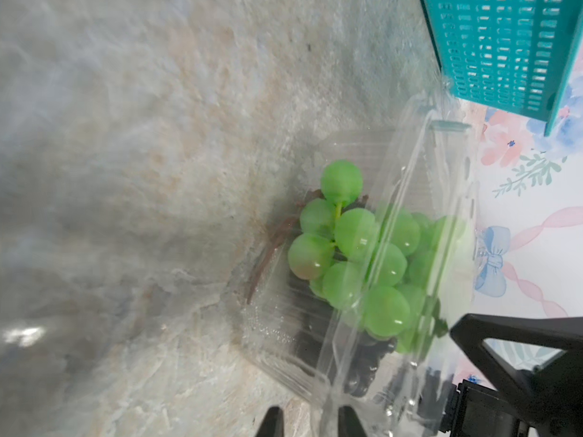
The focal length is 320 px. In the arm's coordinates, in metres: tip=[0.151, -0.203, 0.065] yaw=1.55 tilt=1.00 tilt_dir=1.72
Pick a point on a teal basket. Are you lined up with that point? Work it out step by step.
Teal basket: pixel (506, 2)
Going straight down, the gripper lands at: (198, 354)
Offset right in the picture ~ 0.211 m
Offset up in the picture ~ 0.148 m
Picture right, in the arm's axes = (cos(yaw), sin(yaw)) = (cos(1.55), sin(1.55)) = (0.021, 1.000)
Picture up, in the arm's axes = (-sin(yaw), cos(yaw)) = (-1.000, 0.021)
Move = offset right * picture right + offset up * picture up = 0.211 * (0.021, 1.000) + 0.148 * (-1.000, 0.021) = (-0.144, 0.214) m
Goal = tip + move = (0.151, -0.203) + (-0.144, 0.214) = (0.007, 0.011) m
Length of the move = sqrt((-0.144)**2 + 0.214**2) = 0.258 m
Lined up (within 0.02 m)? 0.258 >= 0.02, so no
